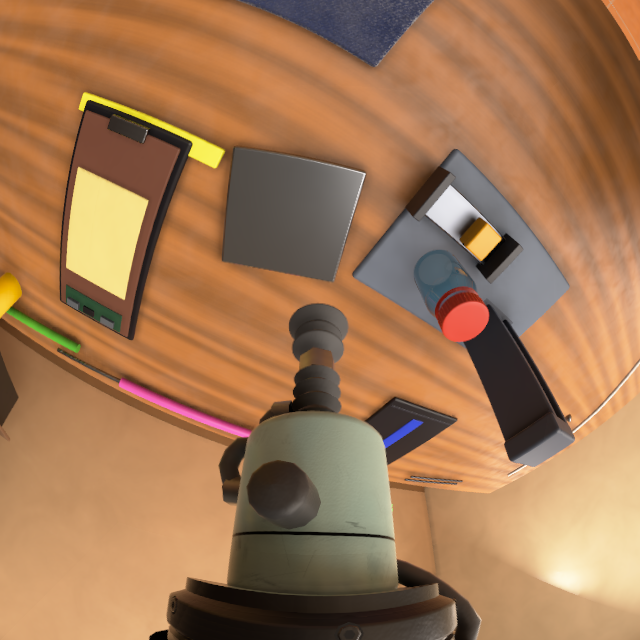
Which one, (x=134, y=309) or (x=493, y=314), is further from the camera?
(x=134, y=309)

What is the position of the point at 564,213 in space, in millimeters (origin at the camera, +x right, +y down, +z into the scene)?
(283, -123, 249)

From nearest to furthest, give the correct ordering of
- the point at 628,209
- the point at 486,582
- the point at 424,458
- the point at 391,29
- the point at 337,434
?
1. the point at 337,434
2. the point at 391,29
3. the point at 628,209
4. the point at 424,458
5. the point at 486,582

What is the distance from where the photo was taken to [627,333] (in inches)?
14.34

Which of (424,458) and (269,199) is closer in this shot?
(269,199)

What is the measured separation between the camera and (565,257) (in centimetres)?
28.4

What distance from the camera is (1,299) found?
0.273 m

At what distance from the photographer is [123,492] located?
1.246 meters

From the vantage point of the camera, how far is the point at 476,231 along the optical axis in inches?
9.53

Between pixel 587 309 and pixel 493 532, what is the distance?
2.400 metres

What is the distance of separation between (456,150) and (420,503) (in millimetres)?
3031

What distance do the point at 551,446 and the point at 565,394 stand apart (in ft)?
1.363

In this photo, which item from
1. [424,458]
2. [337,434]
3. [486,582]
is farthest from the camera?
[486,582]

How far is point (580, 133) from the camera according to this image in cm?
18.8

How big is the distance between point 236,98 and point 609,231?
1.529ft

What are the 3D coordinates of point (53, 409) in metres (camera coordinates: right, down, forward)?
(-1.634, 0.549, 1.258)

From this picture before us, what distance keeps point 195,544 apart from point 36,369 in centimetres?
149.5

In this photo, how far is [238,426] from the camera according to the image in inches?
19.39

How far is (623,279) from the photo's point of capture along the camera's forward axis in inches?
11.57

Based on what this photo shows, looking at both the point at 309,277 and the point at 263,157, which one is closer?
the point at 263,157

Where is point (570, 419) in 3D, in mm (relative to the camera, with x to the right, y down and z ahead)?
(608, 242, 518)

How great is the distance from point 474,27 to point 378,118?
0.450 ft

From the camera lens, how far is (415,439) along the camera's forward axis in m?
0.520
